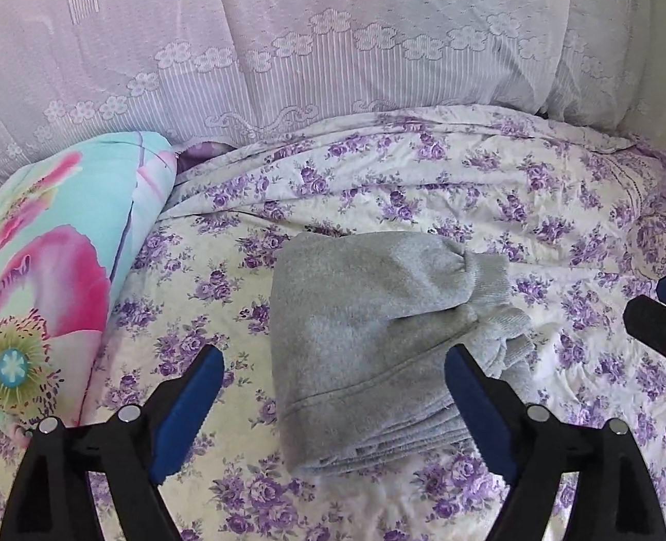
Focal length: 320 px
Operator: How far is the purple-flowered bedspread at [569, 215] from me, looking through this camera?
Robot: 13.6 inches
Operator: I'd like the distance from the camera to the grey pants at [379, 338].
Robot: 9.7 inches
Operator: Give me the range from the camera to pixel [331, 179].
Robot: 14.6 inches
